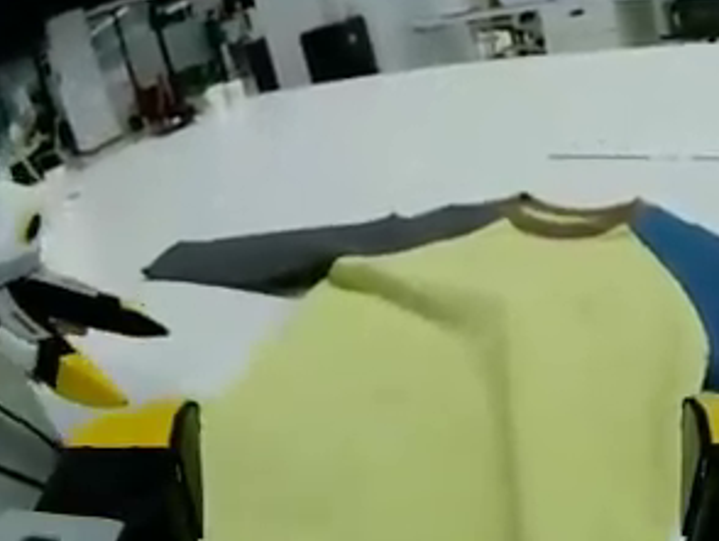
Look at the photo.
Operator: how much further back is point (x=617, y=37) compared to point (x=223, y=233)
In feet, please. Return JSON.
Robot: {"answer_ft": 4.4}
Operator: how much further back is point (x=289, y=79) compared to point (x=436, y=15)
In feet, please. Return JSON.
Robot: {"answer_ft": 2.7}
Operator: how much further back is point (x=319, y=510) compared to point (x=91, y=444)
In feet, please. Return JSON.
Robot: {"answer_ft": 0.6}
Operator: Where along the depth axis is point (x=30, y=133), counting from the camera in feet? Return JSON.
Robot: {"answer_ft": 15.8}
